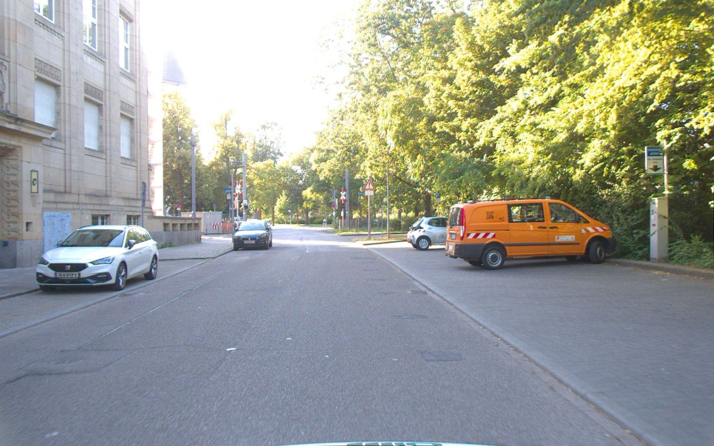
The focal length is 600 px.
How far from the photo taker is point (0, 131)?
16.4m

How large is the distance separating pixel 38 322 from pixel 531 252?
12.9 m

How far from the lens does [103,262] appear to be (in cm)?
1331

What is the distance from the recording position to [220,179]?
77573 millimetres

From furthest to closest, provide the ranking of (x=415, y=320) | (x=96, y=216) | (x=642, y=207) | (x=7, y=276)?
(x=96, y=216) → (x=642, y=207) → (x=7, y=276) → (x=415, y=320)

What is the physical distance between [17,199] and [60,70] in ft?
16.9

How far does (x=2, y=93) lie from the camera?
54.5 feet

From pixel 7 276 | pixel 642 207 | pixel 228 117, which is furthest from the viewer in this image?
pixel 228 117

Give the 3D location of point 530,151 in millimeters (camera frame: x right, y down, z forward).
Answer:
(5609, -2164, 20100)

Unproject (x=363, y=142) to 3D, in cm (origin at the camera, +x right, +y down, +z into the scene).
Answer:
(2, -489, 4020)

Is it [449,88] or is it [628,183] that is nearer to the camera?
[628,183]

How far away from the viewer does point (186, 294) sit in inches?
518

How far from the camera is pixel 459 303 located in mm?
11126

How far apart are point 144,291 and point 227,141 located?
63637 mm

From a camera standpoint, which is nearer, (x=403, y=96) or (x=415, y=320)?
(x=415, y=320)

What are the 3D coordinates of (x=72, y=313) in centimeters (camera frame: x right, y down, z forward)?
(-524, 162, 1085)

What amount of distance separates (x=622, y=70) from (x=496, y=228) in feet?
17.3

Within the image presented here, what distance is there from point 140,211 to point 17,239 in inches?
383

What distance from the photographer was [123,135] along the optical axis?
86.5 feet

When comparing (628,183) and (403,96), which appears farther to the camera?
(403,96)

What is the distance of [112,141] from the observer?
24.3 metres

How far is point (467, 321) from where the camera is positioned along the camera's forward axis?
371 inches

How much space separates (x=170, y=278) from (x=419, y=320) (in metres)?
10.3
